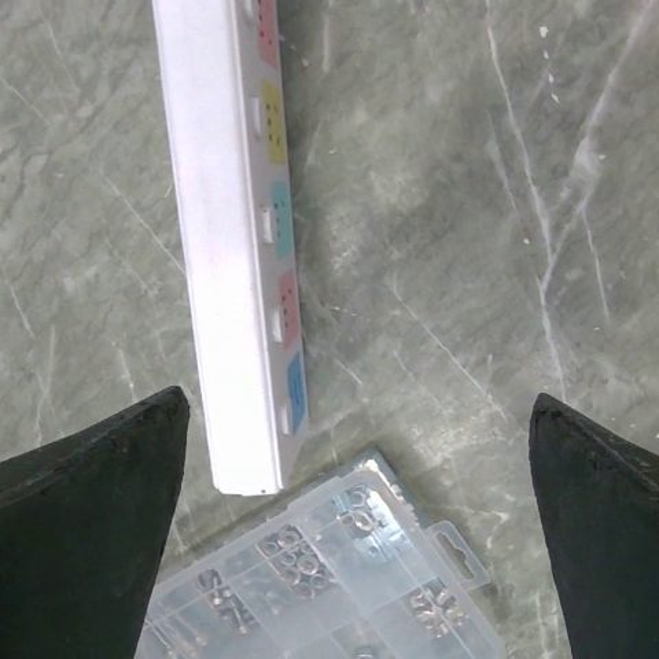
- does the white socket block at (216, 33) fall within 7 inches of gripper tips
Reply YES or NO.
- YES
